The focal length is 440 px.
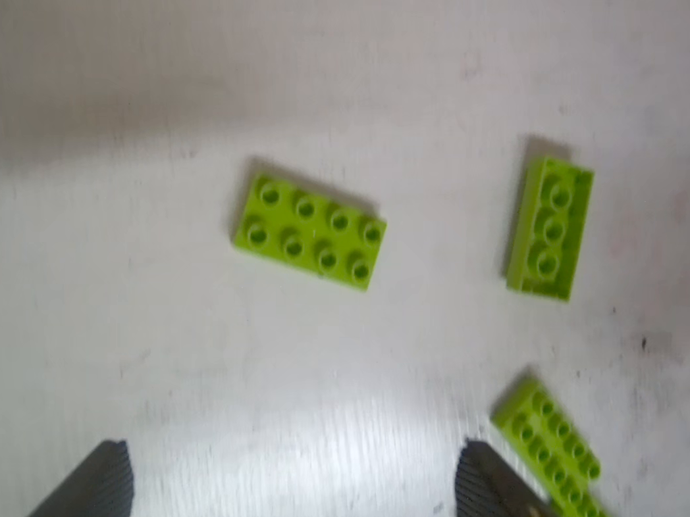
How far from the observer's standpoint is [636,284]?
273 mm

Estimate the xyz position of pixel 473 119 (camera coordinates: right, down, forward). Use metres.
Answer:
(0.061, -0.065, 0.220)

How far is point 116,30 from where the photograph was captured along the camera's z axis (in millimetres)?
156

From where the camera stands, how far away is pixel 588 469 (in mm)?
258

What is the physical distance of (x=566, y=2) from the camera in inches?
9.11

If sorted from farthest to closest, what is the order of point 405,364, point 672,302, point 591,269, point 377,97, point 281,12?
point 672,302 > point 591,269 > point 405,364 > point 377,97 > point 281,12

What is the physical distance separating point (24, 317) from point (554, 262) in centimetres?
23.8

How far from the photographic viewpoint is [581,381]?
0.267m

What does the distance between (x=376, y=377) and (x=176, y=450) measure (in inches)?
3.73

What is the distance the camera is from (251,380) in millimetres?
196

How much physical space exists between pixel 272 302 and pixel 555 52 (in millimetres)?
187

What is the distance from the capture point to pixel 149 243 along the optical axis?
0.172 meters

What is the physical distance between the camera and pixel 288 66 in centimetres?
18.3

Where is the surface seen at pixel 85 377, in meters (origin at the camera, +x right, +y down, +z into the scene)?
(-0.104, 0.044, 0.170)

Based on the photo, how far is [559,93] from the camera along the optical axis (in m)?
0.237

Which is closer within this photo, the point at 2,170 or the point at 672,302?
the point at 2,170

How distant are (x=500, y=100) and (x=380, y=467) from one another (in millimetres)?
178

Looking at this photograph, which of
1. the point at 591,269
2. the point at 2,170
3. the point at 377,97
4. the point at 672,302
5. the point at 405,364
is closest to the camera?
the point at 2,170

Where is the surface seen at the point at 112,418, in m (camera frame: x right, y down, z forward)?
(-0.095, 0.061, 0.176)

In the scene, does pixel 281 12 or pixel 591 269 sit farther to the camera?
pixel 591 269

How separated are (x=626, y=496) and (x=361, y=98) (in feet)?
0.871

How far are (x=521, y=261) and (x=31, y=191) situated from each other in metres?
0.216

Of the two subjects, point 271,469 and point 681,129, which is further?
point 681,129
